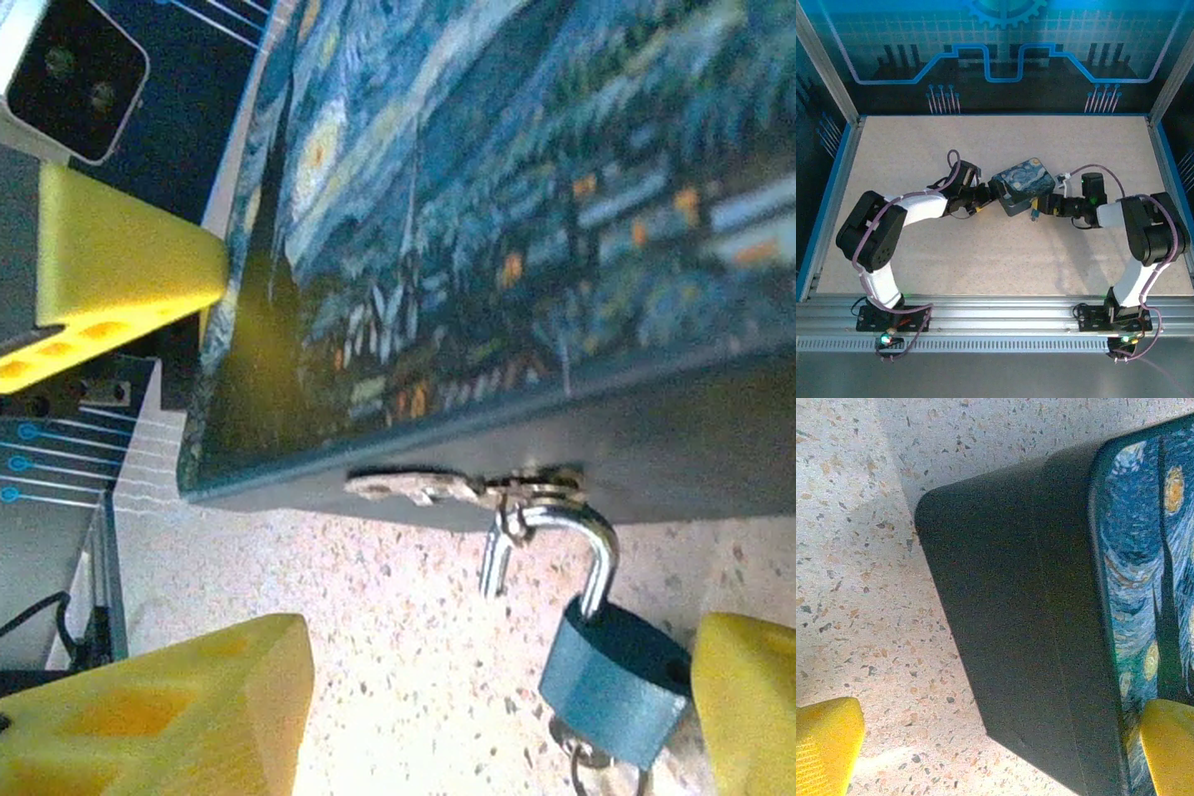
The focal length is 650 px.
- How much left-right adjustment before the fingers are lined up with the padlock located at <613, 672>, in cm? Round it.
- 2 centimeters to the right
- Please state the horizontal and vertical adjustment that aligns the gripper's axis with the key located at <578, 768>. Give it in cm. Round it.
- 2 centimeters to the right, 5 centimeters down
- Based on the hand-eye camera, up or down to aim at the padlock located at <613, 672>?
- down
